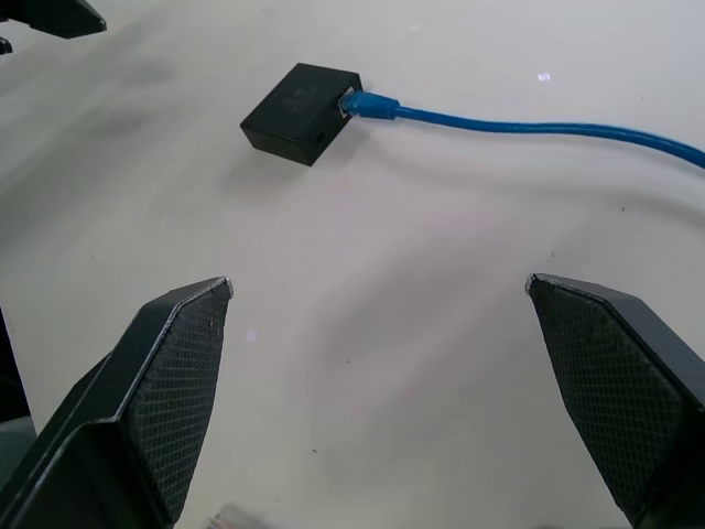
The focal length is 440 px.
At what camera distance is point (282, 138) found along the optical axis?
0.695 ft

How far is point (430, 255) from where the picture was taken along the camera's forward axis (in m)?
0.169

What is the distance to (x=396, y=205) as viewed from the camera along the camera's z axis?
188mm

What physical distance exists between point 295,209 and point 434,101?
87 mm

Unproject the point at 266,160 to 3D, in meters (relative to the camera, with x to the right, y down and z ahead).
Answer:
(-0.043, -0.055, 0.231)

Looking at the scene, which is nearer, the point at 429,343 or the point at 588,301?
the point at 588,301

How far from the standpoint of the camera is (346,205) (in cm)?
19.7

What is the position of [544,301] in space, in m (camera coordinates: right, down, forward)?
(0.044, 0.008, 0.095)

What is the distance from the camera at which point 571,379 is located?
0.275ft

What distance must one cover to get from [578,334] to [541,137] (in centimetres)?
12.6

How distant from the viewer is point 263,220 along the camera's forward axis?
20.9 cm

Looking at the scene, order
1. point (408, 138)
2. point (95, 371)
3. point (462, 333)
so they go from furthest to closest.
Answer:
point (408, 138) > point (462, 333) > point (95, 371)

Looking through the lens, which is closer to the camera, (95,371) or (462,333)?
(95,371)

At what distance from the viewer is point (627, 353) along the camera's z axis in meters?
0.068

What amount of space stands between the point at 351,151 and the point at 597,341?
160mm

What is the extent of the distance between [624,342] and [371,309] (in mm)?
103

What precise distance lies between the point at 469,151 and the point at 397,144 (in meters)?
0.035

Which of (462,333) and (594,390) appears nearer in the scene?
(594,390)

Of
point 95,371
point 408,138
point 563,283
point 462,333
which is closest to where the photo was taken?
point 95,371

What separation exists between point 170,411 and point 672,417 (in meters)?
0.073

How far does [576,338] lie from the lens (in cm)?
8.2

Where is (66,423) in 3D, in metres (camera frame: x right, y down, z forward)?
(-0.036, 0.021, 0.056)

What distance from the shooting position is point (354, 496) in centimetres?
13.2
